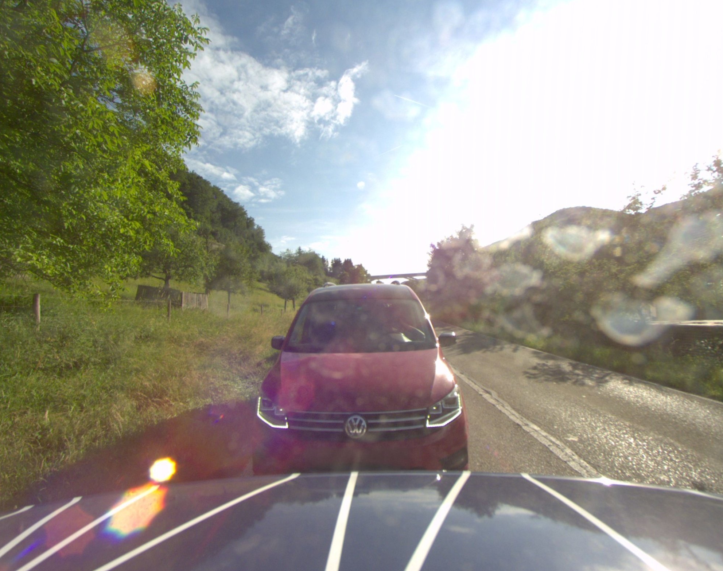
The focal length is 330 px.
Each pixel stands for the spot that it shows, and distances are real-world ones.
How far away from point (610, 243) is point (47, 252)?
22321mm

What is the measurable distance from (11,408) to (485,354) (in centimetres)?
991

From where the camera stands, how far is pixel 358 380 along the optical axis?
2.71 m

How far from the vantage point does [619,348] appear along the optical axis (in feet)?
32.5

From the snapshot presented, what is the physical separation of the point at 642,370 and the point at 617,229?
12904 millimetres

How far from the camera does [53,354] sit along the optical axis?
562cm

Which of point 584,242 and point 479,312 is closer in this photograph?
point 584,242

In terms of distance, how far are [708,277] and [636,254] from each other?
12495 millimetres

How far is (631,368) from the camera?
6794 millimetres

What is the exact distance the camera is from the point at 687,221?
8337 mm

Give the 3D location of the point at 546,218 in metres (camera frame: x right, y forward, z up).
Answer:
(11.79, 21.71, 4.17)

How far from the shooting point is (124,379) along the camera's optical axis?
486 cm

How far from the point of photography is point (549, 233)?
22.5m

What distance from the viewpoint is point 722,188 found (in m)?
8.18

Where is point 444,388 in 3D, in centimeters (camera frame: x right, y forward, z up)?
(67, 267, -85)

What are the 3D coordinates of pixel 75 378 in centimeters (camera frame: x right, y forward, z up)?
(-470, 527, -153)

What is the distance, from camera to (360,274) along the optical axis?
65.9 metres

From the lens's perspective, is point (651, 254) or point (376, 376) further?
point (651, 254)

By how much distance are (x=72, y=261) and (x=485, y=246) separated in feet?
105

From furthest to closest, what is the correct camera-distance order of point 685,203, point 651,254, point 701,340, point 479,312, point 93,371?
point 479,312, point 651,254, point 701,340, point 685,203, point 93,371

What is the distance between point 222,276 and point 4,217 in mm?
17185

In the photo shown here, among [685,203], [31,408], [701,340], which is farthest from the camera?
[701,340]

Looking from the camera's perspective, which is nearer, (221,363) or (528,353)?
(221,363)
